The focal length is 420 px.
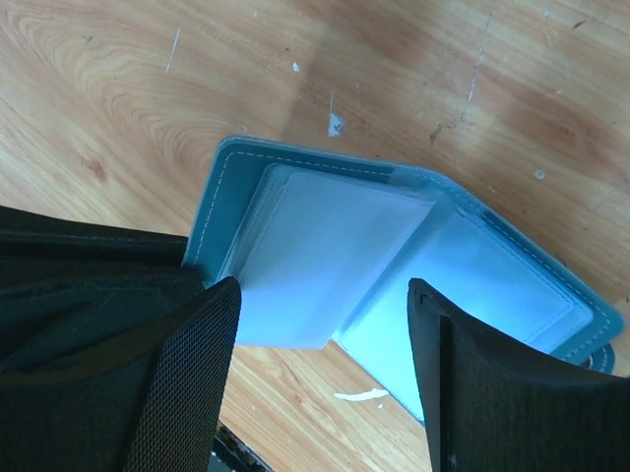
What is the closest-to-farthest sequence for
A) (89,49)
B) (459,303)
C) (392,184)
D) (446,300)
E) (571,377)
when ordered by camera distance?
1. (571,377)
2. (446,300)
3. (392,184)
4. (459,303)
5. (89,49)

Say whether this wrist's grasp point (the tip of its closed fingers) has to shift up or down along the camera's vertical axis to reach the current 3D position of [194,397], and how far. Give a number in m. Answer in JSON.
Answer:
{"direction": "down", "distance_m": 0.020}

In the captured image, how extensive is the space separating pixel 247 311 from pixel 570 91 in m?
0.13

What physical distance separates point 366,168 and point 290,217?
28 millimetres

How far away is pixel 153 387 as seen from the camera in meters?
0.08

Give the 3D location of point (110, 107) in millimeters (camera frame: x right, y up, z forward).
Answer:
(-115, 73, 245)

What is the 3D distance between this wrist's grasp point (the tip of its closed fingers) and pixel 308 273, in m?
0.008

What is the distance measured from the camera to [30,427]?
0.175 feet

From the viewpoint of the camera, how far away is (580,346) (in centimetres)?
14.2

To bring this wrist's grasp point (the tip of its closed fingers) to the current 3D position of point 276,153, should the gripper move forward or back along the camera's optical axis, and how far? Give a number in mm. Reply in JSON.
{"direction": "back", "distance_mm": 32}

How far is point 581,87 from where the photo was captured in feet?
0.41

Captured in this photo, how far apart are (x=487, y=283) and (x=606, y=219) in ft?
0.14

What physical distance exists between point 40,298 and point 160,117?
141 millimetres

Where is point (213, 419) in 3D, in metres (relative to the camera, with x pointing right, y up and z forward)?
(-0.028, -0.050, 0.118)

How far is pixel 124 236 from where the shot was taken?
0.13 meters

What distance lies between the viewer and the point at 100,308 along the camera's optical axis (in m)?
0.12

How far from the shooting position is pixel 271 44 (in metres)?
0.18

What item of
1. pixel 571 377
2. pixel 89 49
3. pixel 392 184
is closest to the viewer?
pixel 571 377

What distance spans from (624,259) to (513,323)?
43 millimetres

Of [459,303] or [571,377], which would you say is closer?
[571,377]

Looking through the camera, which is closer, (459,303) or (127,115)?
(459,303)

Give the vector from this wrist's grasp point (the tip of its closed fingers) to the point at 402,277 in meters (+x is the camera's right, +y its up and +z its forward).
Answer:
(0.032, 0.002, 0.019)

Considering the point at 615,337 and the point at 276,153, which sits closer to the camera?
the point at 276,153

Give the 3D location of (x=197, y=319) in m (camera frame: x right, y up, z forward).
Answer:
(-0.028, -0.020, 0.105)

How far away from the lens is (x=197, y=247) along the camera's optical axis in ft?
0.44

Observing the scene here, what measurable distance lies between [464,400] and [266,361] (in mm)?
183

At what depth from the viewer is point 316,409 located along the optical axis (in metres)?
0.24
